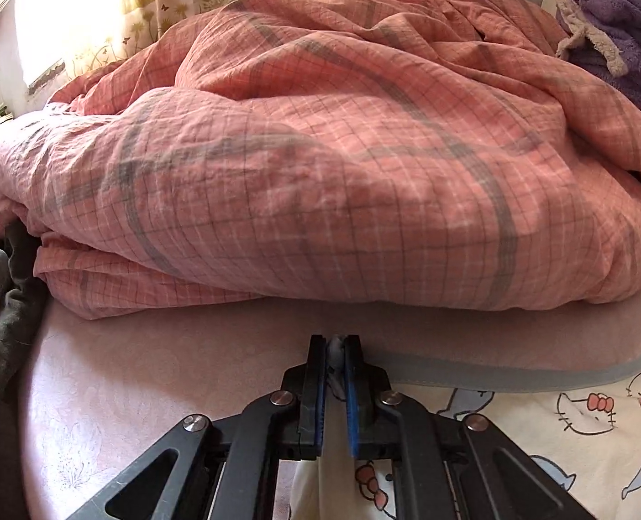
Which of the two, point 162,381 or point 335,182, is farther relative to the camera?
point 162,381

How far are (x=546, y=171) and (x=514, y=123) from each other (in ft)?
0.081

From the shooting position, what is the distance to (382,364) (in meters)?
0.107

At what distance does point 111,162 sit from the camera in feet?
0.240

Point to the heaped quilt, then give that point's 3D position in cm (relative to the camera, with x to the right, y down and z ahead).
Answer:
[332, 172], at (0.3, -2.2, 6.7)

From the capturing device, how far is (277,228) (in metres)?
0.070

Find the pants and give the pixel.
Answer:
[574,428]

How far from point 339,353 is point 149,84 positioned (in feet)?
1.924

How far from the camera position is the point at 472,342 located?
108mm

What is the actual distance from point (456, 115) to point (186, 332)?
157mm

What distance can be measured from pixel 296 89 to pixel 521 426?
0.587ft

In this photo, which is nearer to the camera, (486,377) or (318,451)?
(318,451)

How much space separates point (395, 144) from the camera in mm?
77

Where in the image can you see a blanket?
[628,49]

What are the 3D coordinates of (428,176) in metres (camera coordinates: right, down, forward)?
(0.030, -0.023, 0.071)

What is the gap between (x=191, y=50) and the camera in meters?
0.168

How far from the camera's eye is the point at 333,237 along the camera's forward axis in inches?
2.76

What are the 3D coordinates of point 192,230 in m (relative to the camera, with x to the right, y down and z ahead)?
(-0.036, -0.009, 0.074)

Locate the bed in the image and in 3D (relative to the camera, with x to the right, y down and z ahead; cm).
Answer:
[149,377], at (-8.6, 5.7, 11.2)

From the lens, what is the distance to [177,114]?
0.080 metres

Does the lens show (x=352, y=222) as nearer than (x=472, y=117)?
Yes
